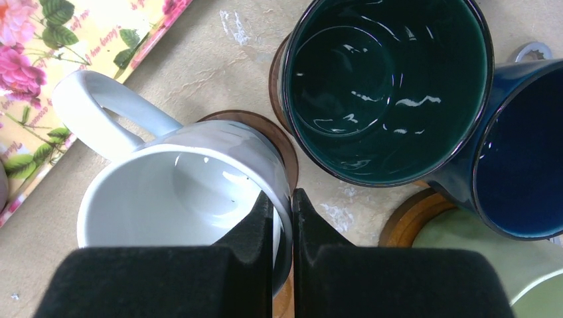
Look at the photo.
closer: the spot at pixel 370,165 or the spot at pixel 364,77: the spot at pixel 370,165
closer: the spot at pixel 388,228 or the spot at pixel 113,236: the spot at pixel 113,236
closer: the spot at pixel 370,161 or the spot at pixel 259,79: the spot at pixel 370,161
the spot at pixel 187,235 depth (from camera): 16.5cm
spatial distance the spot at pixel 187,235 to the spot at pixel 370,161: 10.9cm
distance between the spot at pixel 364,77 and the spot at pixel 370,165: 8.0cm
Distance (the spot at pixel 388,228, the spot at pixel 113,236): 19.6cm
